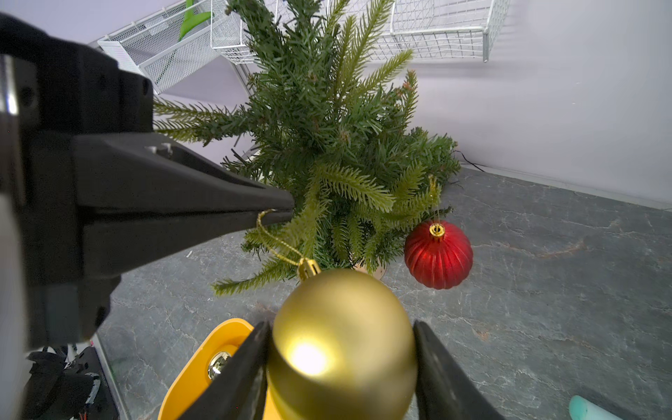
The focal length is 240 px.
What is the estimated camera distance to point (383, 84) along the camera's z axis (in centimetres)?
22.3

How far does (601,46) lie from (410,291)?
0.403 meters

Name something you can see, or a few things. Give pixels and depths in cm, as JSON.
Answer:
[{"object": "red ribbed bauble", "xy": [438, 254], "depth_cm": 18.8}]

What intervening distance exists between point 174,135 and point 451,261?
23.0 cm

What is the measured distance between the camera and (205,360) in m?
0.375

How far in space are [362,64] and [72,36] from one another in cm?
69.4

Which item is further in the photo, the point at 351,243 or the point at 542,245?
the point at 542,245

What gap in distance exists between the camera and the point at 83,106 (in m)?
0.082

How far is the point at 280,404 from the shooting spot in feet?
0.241

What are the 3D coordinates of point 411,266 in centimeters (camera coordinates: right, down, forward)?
(6.4, 5.0, 20.4)

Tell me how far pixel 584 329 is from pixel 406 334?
1.310 ft

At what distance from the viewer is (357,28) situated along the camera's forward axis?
21.4 cm

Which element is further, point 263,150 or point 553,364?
point 553,364

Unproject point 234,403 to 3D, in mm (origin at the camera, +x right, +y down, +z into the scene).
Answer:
(-29, 51, 65)

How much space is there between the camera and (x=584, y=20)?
294 millimetres

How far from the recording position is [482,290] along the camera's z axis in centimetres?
37.0

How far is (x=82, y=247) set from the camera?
0.207ft

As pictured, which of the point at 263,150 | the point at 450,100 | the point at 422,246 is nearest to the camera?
the point at 422,246
